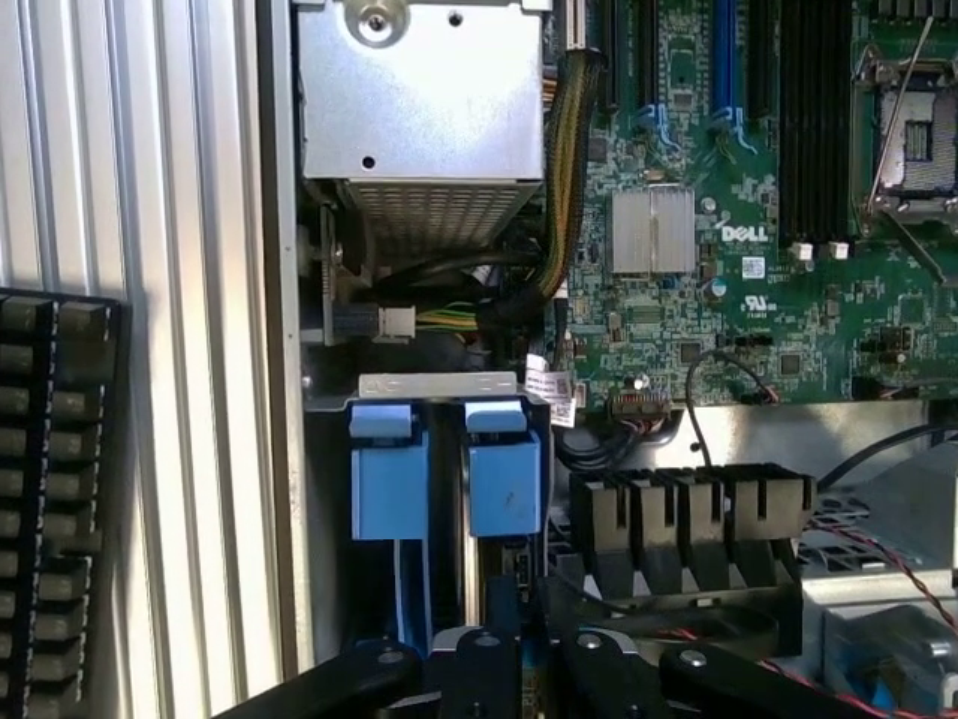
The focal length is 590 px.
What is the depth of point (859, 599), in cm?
24.5
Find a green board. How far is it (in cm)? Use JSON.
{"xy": [816, 310], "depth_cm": 31.8}
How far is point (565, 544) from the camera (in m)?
0.253
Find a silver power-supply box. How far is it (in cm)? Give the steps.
Pixel: (424, 90)
Edges: (303, 129), (542, 129)
Span in the image = 542 - 303 = 239 px
True span ~ 6.1 cm
Distance from the camera = focal length * true span / span in the image = 590 * 6.1 / 239 = 15.1 cm
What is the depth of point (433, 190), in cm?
16.2
